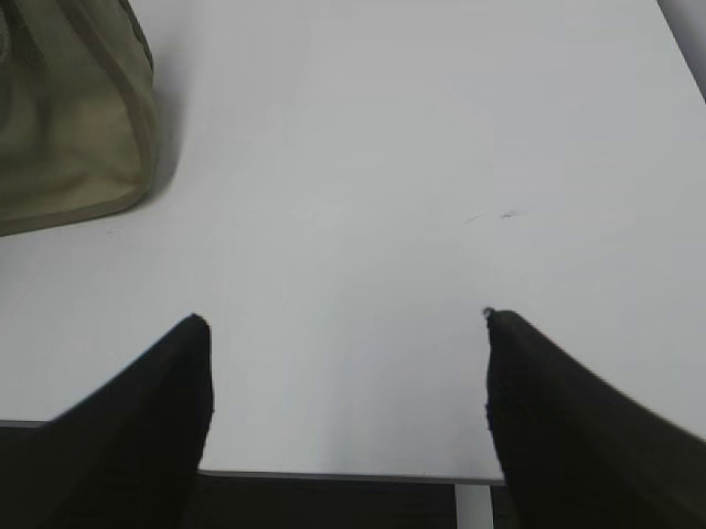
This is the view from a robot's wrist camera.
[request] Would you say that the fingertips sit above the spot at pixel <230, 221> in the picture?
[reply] No.
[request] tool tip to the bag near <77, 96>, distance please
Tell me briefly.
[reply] 32.7 centimeters away.
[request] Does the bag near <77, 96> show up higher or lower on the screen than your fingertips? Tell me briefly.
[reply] In the photo, the bag near <77, 96> appears higher than the fingertips.
